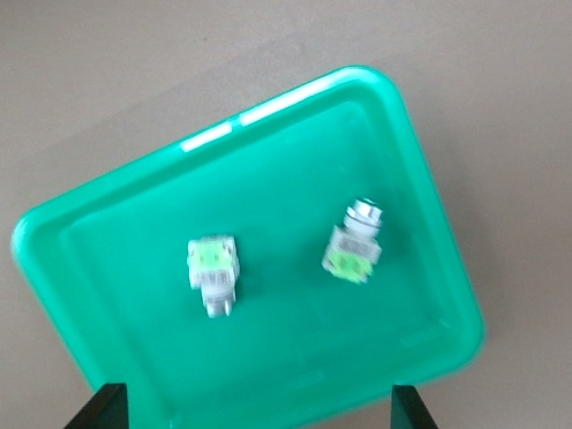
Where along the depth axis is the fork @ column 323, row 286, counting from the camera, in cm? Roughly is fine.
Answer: I can't see the fork here.
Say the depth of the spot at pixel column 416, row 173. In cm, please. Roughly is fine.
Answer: 35 centimeters or so.
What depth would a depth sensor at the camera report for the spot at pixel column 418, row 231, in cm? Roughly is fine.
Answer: Looks like 38 centimeters.
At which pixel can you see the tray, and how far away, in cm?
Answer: column 45, row 256, 37 centimeters
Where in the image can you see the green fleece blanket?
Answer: I can't tell, because I don't see any green fleece blanket.
